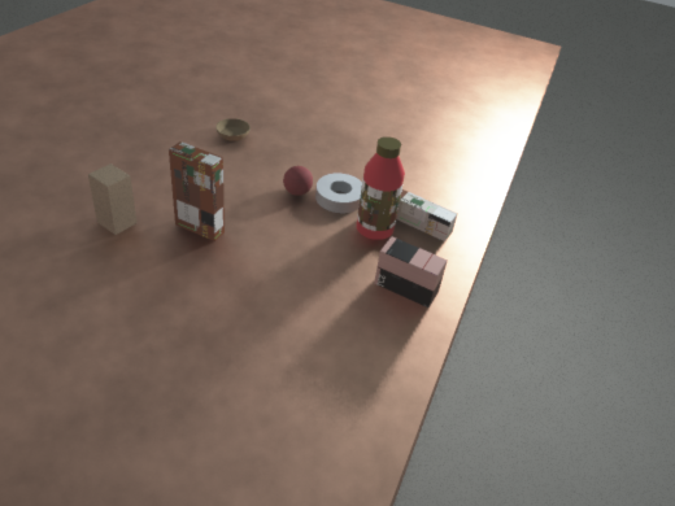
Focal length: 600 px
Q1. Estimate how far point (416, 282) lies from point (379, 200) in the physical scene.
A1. approx. 12.1 centimetres

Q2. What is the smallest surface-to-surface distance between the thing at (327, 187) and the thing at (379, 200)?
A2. approx. 1.6 centimetres

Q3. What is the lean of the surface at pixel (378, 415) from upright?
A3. approx. 90°

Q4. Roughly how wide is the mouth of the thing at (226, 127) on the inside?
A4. approx. 5.1 centimetres

